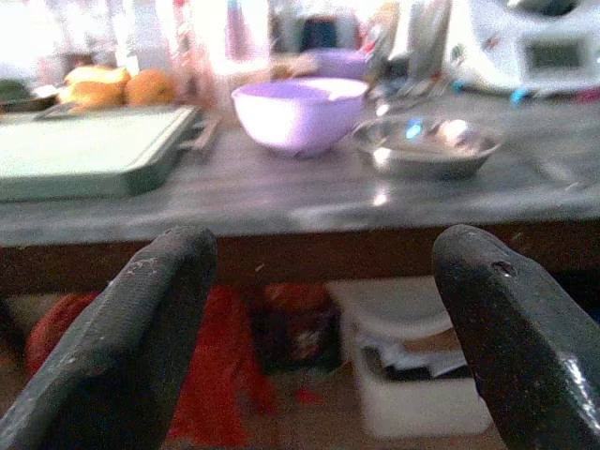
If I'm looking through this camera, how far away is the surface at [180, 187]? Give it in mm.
339 millimetres from the camera.

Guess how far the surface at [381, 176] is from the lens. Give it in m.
Roughly 0.347 metres.

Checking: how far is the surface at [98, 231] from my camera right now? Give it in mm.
Roughly 286 millimetres from the viewpoint.

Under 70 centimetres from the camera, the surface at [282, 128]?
Yes

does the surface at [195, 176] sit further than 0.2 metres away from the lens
Yes

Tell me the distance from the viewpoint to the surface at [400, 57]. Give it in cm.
The surface at [400, 57] sits about 78.2 centimetres away.

